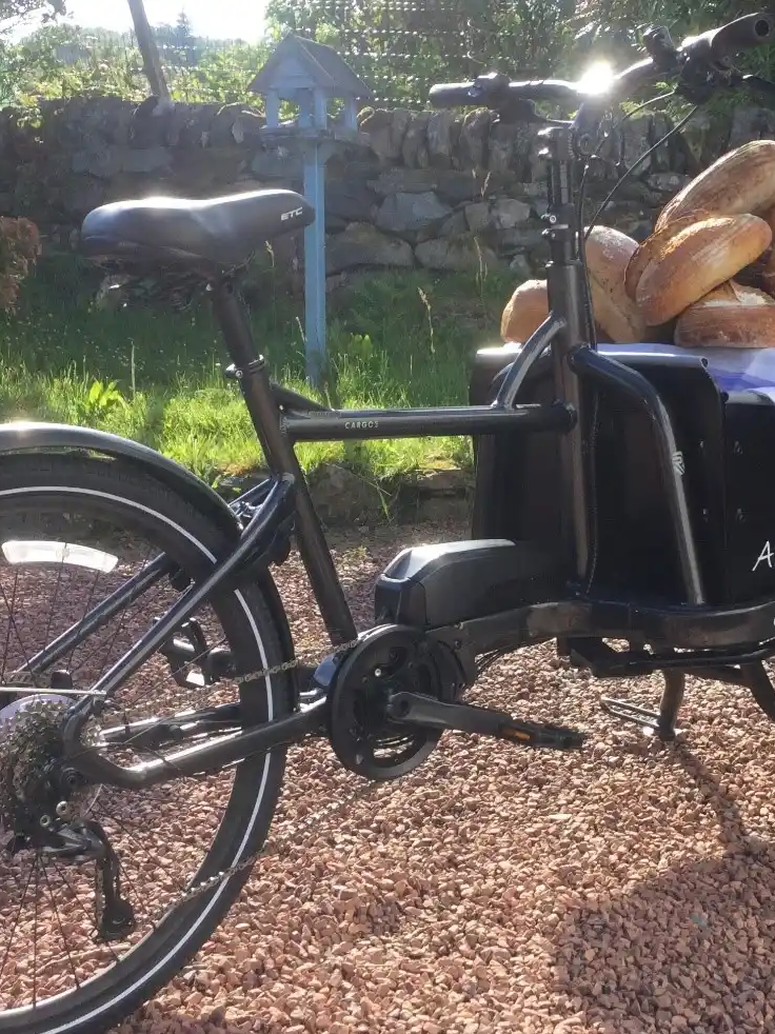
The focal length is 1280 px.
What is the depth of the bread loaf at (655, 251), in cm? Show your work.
Edge pixels: (706, 211), (627, 294)
True size: about 23.6 cm
Apparent size = sqrt((706 - 627)^2 + (294 - 211)^2) = 115 px
Distance from the camera = focal length * true size / apparent size = 1280 * 23.6 / 115 = 262.7 cm
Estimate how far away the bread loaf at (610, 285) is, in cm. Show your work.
Edge pixels: (610, 227), (619, 343)
True size: about 25.2 cm
Apparent size = sqrt((619 - 610)^2 + (343 - 227)^2) = 116 px
Distance from the camera = focal length * true size / apparent size = 1280 * 25.2 / 116 = 278.1 cm
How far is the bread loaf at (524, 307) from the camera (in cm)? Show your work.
Edge pixels: (524, 282), (524, 343)
True size: about 13.3 cm
Apparent size = 343 - 282 = 61 px
Distance from the camera = focal length * true size / apparent size = 1280 * 13.3 / 61 = 279.1 cm
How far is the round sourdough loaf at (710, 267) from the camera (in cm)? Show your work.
Edge pixels: (636, 310), (762, 219)
True size: about 30.1 cm
Apparent size = sqrt((762 - 636)^2 + (310 - 219)^2) = 155 px
Distance from the camera = focal length * true size / apparent size = 1280 * 30.1 / 155 = 248.6 cm
